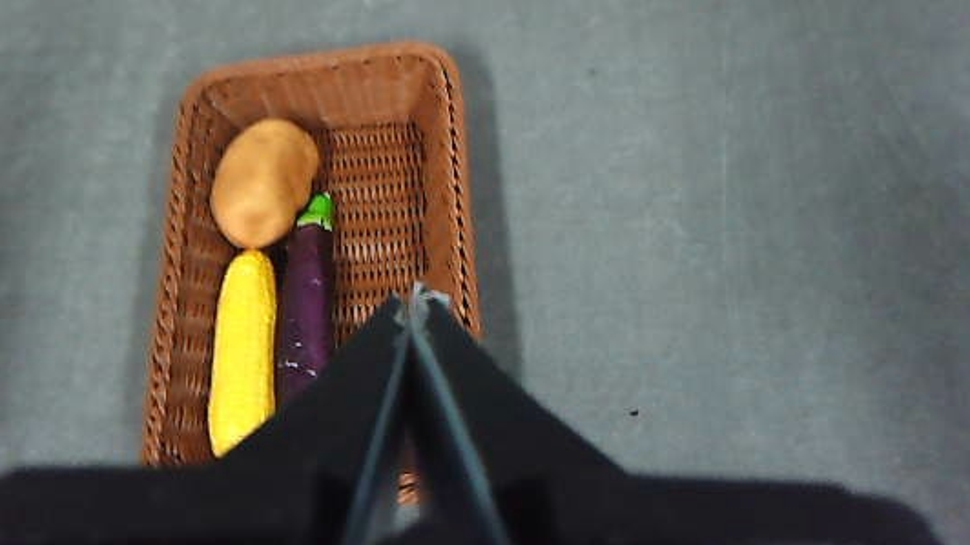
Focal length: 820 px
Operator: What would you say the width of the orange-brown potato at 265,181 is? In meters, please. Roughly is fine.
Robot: 0.06
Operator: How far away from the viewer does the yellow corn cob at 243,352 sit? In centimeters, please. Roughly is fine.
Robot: 49
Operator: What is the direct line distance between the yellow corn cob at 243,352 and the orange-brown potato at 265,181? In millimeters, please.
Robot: 107
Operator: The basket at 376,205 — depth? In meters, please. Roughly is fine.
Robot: 0.57
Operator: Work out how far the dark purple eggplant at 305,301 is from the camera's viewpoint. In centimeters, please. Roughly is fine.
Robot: 50
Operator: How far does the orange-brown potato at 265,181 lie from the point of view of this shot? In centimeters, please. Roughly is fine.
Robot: 52
